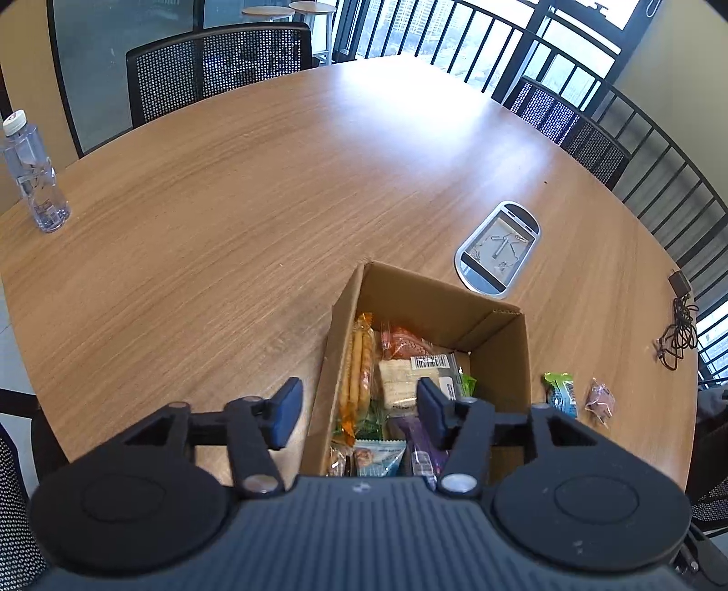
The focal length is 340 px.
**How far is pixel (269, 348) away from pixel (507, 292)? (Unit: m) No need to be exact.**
Around 0.31m.

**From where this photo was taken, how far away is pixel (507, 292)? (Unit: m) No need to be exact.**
Around 0.43m.

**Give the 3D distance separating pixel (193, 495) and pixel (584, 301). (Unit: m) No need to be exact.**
Around 0.57m.

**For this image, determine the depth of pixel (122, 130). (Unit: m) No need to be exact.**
Around 1.43m.

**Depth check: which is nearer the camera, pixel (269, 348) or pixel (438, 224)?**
Pixel (269, 348).

